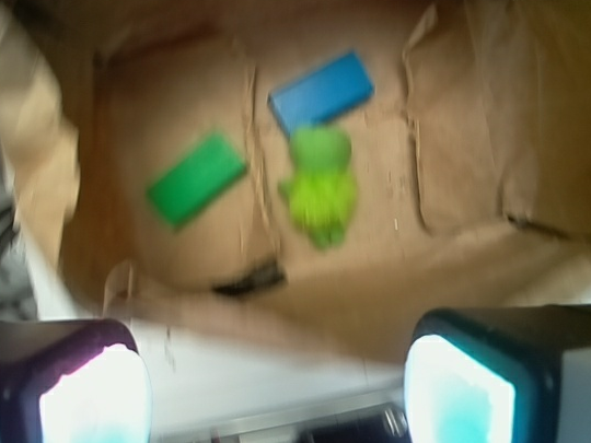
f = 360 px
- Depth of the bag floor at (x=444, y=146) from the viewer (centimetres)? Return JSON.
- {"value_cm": 25.9}
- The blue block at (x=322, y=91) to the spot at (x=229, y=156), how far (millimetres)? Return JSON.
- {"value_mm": 74}
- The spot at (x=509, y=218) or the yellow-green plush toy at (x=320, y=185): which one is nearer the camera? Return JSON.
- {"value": "yellow-green plush toy at (x=320, y=185)"}
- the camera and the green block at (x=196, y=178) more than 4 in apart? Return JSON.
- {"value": true}
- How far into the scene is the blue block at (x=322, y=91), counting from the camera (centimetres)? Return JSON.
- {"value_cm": 23.5}
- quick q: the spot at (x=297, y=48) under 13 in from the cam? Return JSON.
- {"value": true}
